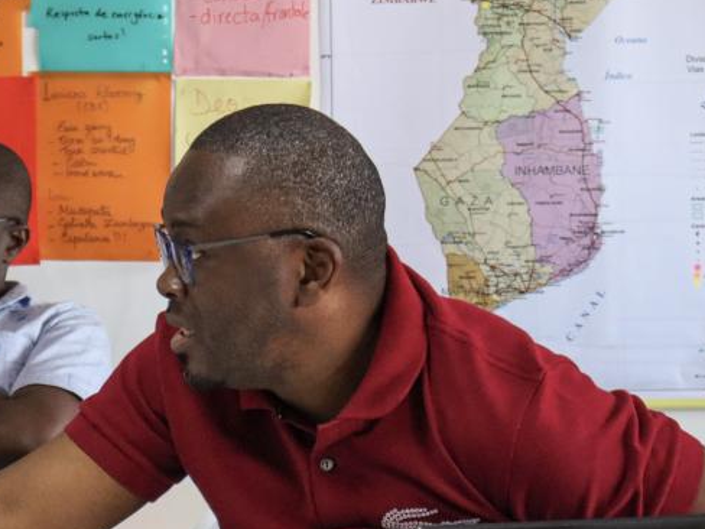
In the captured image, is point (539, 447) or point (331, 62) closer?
point (539, 447)

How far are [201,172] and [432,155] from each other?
1904 millimetres

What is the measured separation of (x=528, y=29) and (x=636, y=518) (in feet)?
7.35

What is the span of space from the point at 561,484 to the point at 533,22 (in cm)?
203

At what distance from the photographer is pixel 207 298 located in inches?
69.9

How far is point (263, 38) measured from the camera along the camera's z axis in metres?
3.63

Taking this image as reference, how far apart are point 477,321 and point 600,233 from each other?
5.85ft

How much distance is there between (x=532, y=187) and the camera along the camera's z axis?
11.9 feet

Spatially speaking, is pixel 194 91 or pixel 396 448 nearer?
pixel 396 448

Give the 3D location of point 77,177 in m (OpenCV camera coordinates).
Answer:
(-0.63, -0.20, 3.63)

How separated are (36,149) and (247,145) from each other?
1973 mm

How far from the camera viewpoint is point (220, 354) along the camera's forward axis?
1.78 metres

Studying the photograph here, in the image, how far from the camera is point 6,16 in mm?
3662

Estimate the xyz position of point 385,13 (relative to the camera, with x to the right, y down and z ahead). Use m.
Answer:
(0.07, -0.57, 3.62)

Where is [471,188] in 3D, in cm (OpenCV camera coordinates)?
(27, -17, 362)

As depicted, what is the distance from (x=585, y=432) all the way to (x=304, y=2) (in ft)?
6.79

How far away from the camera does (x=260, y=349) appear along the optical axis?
1789 millimetres

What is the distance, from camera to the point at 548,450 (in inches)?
68.3

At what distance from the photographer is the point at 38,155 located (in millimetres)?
3637

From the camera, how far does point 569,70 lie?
3.61m

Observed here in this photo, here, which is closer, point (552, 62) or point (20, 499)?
point (20, 499)
